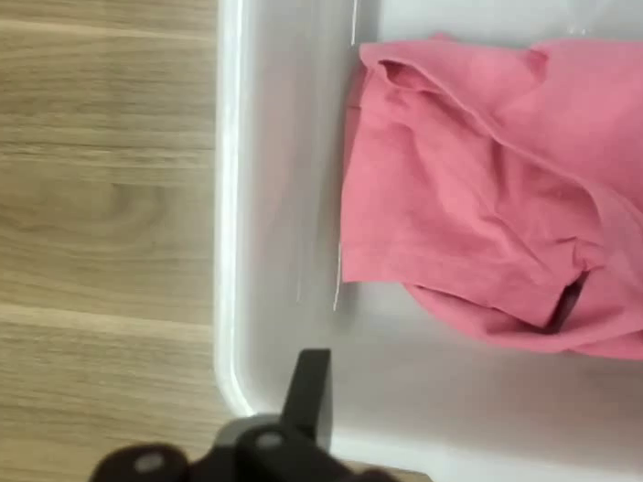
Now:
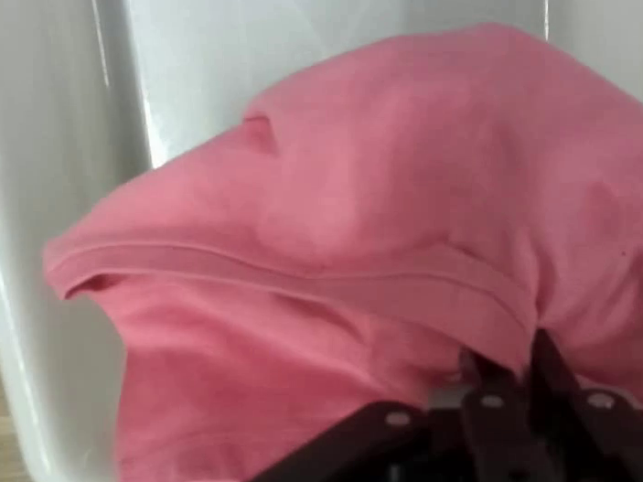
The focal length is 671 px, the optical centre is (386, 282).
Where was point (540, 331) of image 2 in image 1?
moved
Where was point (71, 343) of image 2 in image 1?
[273, 261]
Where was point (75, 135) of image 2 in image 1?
[316, 67]
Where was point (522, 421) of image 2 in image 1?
on the gripper
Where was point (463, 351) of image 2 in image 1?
moved
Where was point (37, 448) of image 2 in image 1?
[228, 350]
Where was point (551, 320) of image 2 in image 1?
moved
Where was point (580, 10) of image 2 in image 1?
out of view
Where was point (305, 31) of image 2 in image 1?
[557, 0]
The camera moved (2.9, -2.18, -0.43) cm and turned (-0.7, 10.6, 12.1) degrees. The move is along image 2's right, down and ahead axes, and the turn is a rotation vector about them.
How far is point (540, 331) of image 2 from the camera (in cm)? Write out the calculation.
Match in image 1: it moved, so can't triangulate
Depth ≈ 15.2 cm
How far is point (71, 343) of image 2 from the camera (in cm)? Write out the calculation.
Match in image 1: (273, 261)
Lens distortion: small
Without the rotation = (273, 261) rotated by (0.7, -10.6, -12.1) degrees = (138, 290)
Parallax in x = 138 − 71 = 67 px
Pixels from centre = 138 − 386 = -248 px
Depth = (focal length × move right − pixels from centre × move ahead) ÷ parallax = (671 × 2.9 − (-248) × (-0.43)) ÷ 67 = (1945.9 − 106.64) ÷ 67 = 1839.26 ÷ 67 = 27.5 cm
